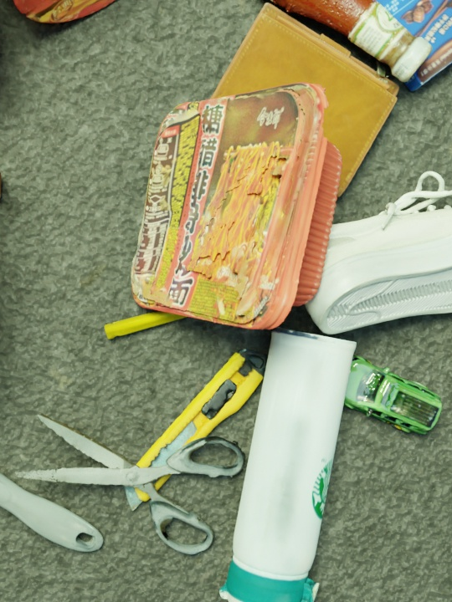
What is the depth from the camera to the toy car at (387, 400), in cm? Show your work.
Edge pixels: (348, 379), (438, 418)
Physical size across the view ≈ 8.0 cm
Size in the image = √((438 - 348)² + (418 - 379)²) = 98 px
Focal length ≈ 770 px
Distance from the camera = focal length × physical size / size in the image = 770 × 8.0 / 98 = 62.9 cm
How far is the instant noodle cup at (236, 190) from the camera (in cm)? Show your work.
Edge pixels: (245, 93), (245, 329)
Physical size across the view ≈ 16.9 cm
Size in the image = 329 - 93 = 236 px
Distance from the camera = focal length × physical size / size in the image = 770 × 16.9 / 236 = 55.1 cm
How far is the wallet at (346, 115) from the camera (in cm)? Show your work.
Edge pixels: (239, 46), (373, 142)
Physical size across the view ≈ 13.2 cm
Size in the image = √((373 - 239)² + (142 - 46)²) = 165 px
Distance from the camera = focal length × physical size / size in the image = 770 × 13.2 / 165 = 61.6 cm
